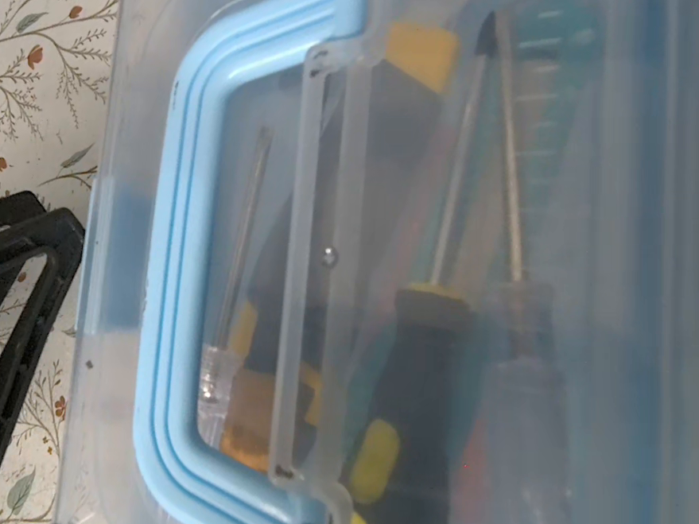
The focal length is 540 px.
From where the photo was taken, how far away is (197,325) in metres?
0.13

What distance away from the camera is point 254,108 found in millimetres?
136

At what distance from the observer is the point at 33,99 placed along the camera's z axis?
1.047 ft

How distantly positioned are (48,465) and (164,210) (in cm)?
22.6

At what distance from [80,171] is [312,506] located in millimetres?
259

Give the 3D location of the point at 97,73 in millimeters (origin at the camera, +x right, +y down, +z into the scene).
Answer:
(-157, -112, 306)

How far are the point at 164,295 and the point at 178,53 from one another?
0.06 meters

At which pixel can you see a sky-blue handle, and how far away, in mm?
[172,282], 133 mm

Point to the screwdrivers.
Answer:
[420, 382]

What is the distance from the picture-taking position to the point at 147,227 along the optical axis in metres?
0.14

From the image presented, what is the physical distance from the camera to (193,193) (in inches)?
5.30

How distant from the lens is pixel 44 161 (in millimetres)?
309

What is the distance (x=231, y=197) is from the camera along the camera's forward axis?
0.14m

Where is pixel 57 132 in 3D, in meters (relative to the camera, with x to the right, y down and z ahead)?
(-0.187, -0.080, 0.309)

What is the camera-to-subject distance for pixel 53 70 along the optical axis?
31.7cm
